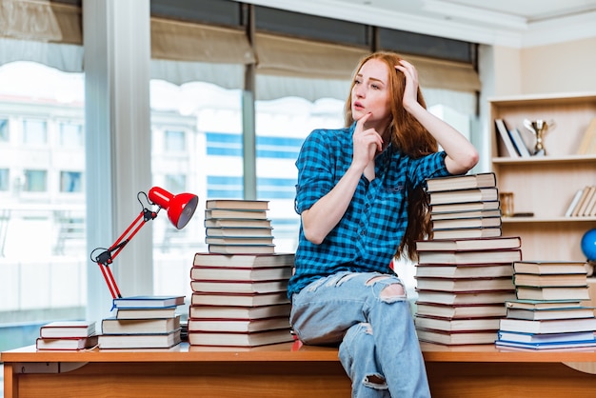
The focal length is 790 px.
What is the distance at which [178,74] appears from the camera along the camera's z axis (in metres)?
4.91

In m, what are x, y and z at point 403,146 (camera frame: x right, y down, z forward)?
(0.31, -0.16, 2.35)

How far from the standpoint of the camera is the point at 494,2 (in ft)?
19.6

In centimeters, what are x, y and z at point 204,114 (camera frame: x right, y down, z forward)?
(-61, -55, 511)

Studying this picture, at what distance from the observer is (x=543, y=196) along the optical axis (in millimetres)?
5242

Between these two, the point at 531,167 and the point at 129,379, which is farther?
the point at 531,167

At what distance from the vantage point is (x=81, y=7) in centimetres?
447

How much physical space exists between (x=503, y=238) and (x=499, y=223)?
0.10 m

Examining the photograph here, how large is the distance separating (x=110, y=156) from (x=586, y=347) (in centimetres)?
291

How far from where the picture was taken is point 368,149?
2191 millimetres

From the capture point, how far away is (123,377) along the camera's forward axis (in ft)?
7.45

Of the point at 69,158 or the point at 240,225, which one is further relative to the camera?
the point at 69,158

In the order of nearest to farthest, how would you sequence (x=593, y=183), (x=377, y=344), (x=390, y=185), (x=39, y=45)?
(x=377, y=344), (x=390, y=185), (x=39, y=45), (x=593, y=183)

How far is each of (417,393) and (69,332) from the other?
1020 millimetres

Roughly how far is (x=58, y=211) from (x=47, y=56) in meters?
0.85

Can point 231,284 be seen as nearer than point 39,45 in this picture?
Yes

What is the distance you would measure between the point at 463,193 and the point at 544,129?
10.5 feet

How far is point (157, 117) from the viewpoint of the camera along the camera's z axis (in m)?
4.88

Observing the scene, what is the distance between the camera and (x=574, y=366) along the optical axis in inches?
81.0

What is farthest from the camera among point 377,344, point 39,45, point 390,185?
point 39,45

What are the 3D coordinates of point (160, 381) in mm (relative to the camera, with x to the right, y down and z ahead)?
(-394, 522, 2262)

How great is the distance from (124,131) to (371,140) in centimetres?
242

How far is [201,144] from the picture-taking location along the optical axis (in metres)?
5.10
